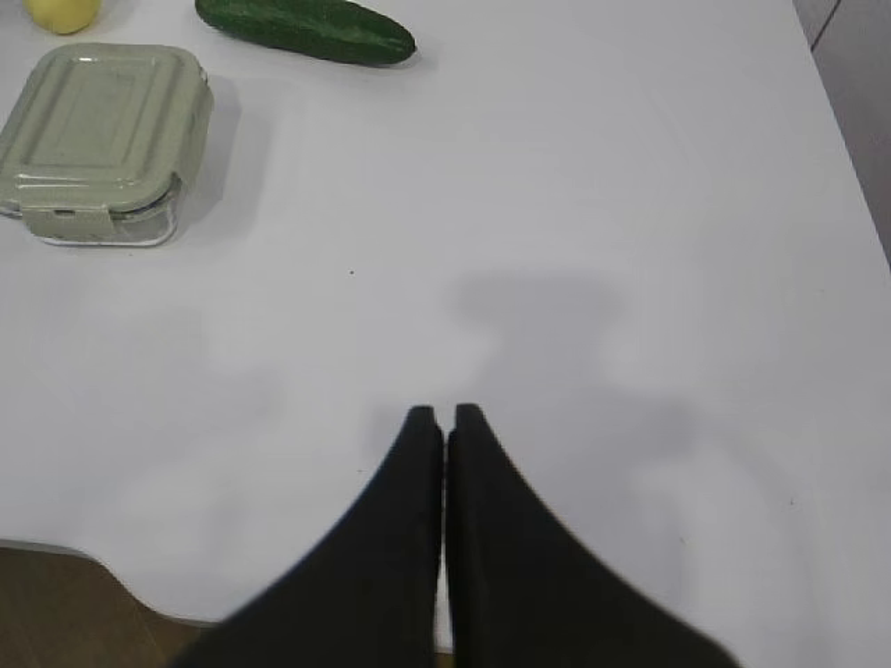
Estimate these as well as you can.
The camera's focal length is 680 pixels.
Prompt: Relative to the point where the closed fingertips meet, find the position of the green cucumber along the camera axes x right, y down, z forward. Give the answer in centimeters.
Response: [-7.5, -22.4, 37.0]

